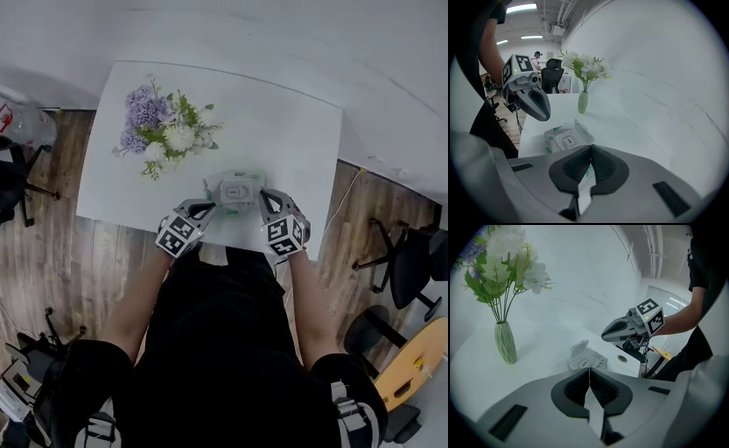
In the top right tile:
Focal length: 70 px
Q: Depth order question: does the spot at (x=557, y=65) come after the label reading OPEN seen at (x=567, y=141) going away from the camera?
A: Yep.
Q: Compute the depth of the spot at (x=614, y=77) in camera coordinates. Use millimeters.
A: 538 millimeters.
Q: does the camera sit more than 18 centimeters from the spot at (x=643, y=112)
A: Yep.
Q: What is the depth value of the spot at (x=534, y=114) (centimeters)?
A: 14.3 centimeters.
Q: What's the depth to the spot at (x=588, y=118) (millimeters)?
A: 395 millimeters.
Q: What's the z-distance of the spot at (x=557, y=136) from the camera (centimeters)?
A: 19.8 centimeters.
